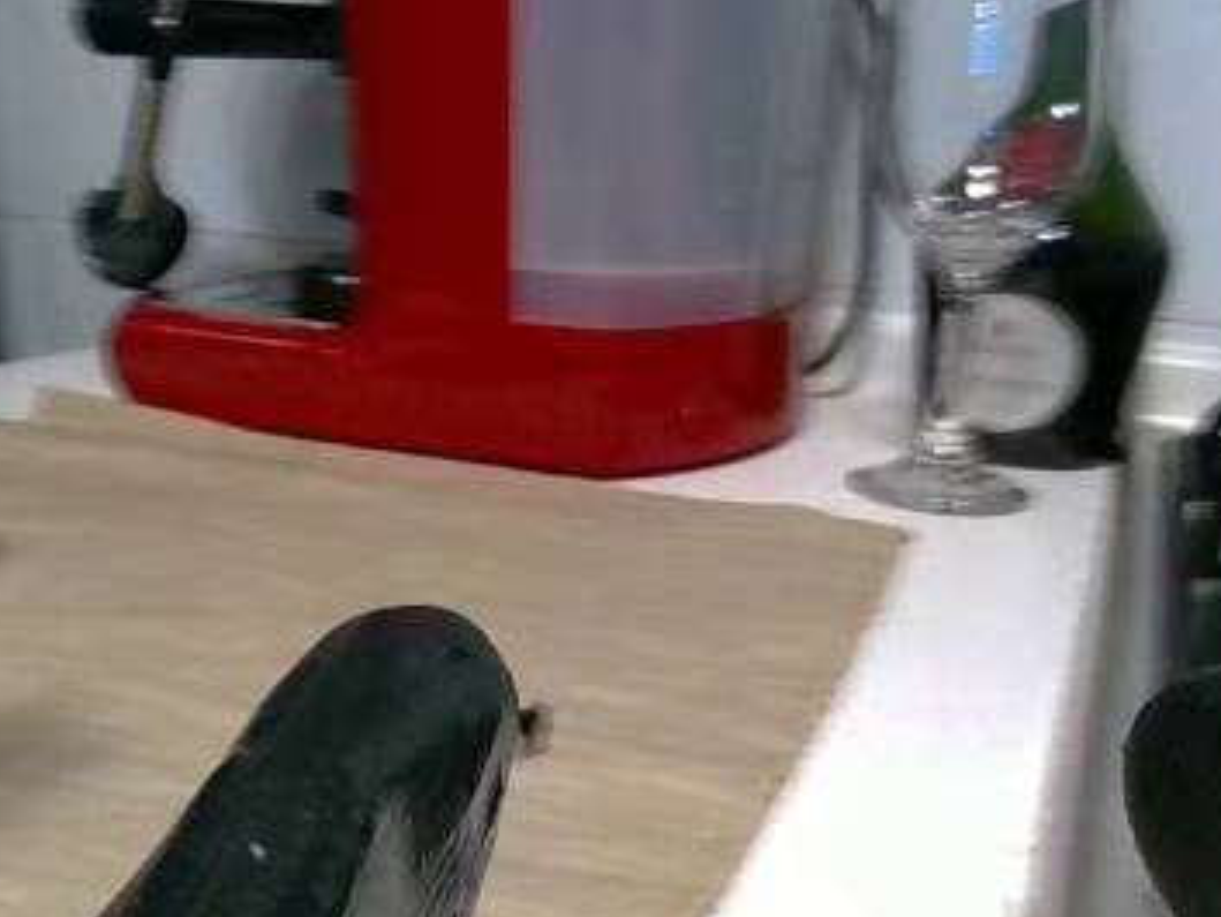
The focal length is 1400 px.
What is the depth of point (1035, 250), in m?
0.50
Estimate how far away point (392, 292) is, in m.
0.51
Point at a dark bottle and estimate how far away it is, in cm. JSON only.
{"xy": [1053, 340], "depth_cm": 52.4}
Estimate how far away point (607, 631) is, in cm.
35.0
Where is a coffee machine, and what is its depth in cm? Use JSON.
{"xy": [575, 29], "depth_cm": 46.4}
